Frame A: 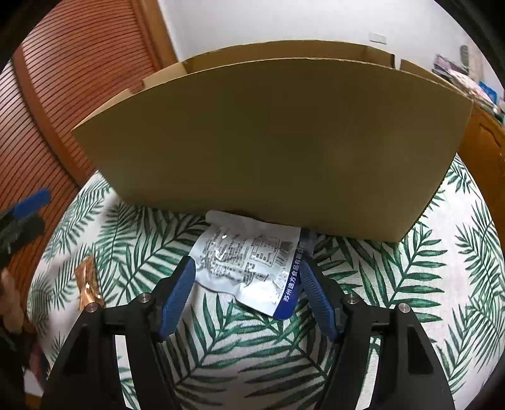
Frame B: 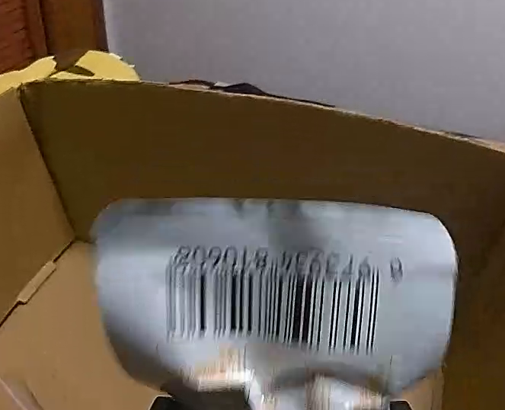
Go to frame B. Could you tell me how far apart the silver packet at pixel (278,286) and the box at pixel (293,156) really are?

Approximately 6.3 inches

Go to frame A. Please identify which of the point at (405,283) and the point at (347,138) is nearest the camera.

The point at (347,138)

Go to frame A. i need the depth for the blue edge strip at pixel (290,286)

Approximately 4.7 inches

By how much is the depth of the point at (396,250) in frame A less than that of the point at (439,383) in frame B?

4.1 inches

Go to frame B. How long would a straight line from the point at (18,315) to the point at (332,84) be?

Approximately 70.3 inches

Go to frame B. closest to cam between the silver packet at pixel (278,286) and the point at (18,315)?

The silver packet at pixel (278,286)

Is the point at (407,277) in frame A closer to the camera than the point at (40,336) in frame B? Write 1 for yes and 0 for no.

1

